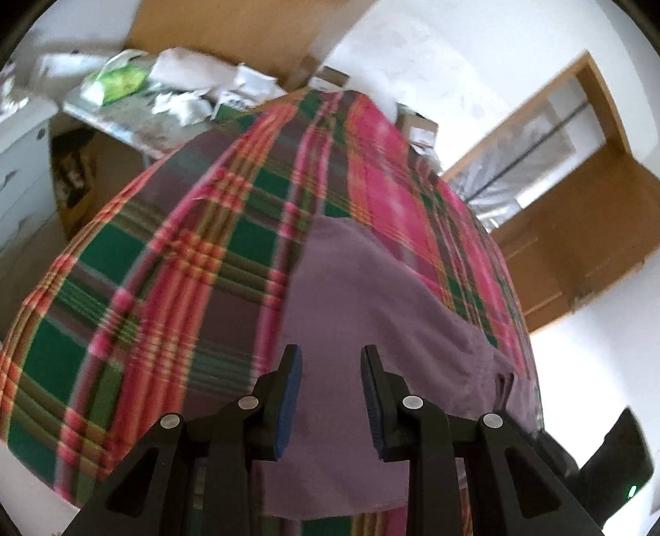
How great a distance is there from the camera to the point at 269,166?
255mm

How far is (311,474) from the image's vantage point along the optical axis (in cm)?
10.6

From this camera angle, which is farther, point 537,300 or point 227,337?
point 537,300

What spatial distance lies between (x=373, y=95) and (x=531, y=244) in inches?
57.11

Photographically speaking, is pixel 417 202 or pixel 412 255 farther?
pixel 417 202

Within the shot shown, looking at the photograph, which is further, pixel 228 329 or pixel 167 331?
pixel 228 329

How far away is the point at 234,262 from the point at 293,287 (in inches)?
1.84

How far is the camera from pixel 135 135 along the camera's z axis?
1.048 feet

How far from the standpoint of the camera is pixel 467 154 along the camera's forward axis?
1.329 metres

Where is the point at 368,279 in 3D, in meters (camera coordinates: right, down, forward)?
(0.027, 0.008, 0.187)

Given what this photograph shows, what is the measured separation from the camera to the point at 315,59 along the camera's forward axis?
2.862 feet

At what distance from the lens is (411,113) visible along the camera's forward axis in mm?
1203

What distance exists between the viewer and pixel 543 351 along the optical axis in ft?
3.997

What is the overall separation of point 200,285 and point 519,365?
0.536 meters

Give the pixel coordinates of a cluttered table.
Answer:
(155,88)

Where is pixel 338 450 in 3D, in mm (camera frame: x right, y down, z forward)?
(4, 101, 121)

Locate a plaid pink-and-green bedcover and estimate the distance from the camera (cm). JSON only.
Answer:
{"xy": [164, 255], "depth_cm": 14.4}

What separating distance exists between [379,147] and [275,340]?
0.474 meters

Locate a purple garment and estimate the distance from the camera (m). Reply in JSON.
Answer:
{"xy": [369, 331], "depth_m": 0.172}

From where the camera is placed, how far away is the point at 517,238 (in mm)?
1642
